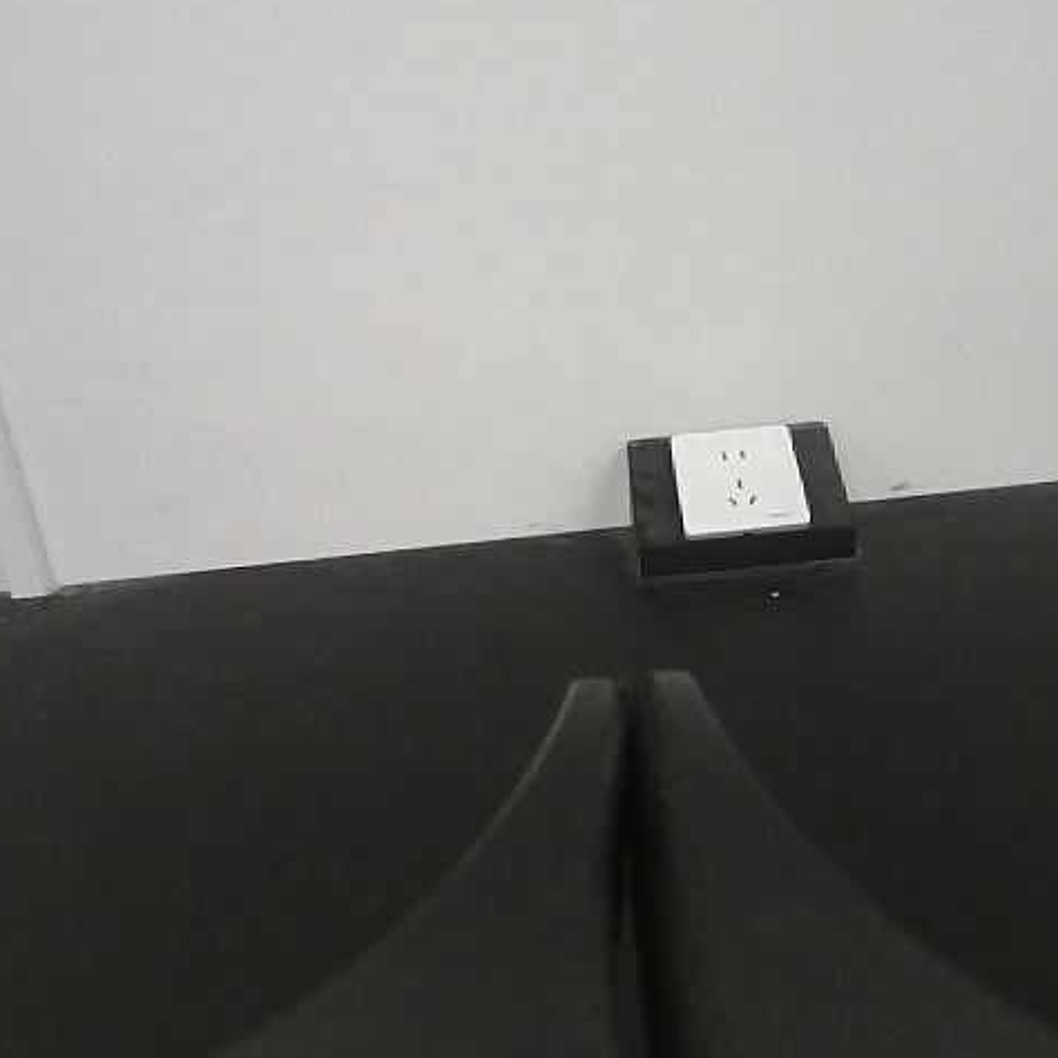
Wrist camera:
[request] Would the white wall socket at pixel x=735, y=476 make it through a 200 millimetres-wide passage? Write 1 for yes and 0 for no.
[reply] 1
